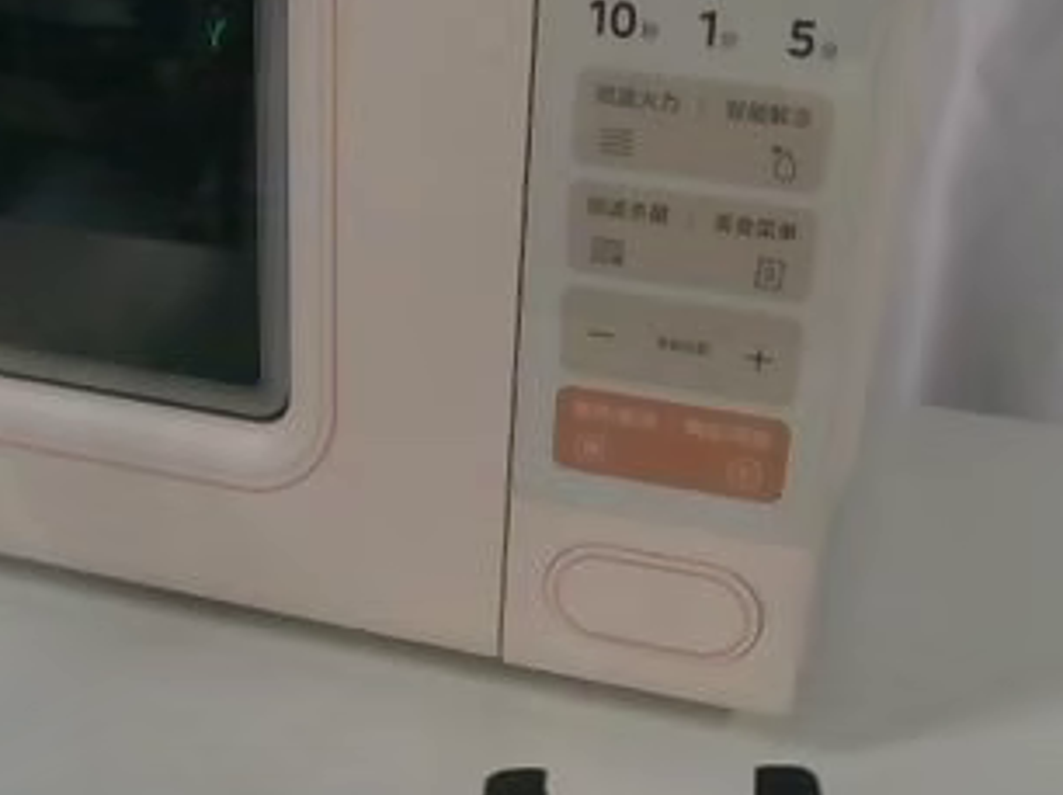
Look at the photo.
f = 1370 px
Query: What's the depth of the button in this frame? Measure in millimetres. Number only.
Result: 359
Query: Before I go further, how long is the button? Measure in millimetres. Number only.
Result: 57
